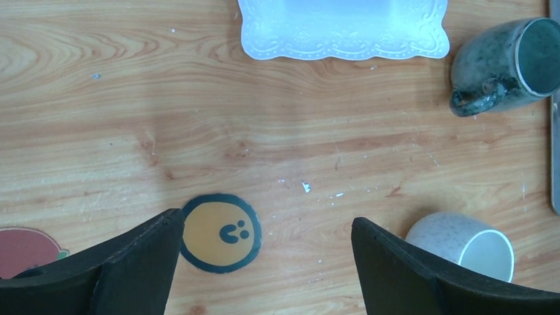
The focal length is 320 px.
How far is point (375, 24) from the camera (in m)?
0.36
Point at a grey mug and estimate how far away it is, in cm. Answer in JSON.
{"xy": [512, 62], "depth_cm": 31.7}
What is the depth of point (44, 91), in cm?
27.9
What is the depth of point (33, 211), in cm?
28.3
